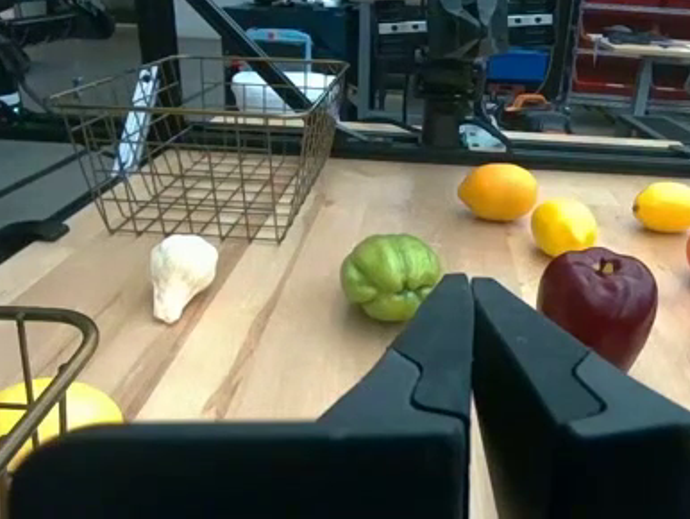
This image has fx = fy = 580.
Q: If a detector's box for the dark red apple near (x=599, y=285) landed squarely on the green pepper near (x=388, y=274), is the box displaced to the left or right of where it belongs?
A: Left.
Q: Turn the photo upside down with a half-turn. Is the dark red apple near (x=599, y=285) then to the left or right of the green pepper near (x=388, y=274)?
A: Left.
